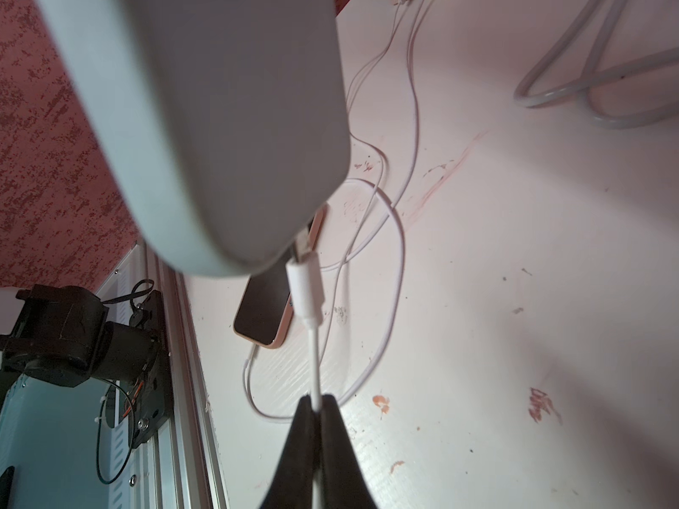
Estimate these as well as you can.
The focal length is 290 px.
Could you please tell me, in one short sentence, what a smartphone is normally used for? It is normally used for making calls, sending messages and running apps.
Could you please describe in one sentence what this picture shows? A close-up view over a scuffed white surface with reddish marks shows dark gripper tips at a white cable, a large pale rounded object in the foreground, and more cables lying behind.
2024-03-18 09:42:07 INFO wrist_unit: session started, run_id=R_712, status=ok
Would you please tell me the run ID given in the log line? The run ID is R_712.
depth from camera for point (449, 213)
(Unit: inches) 9.5 inches
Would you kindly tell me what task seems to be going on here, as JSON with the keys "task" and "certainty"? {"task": "plugging a cable into a pale rounded object, or unplugging it", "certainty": "moderate"}
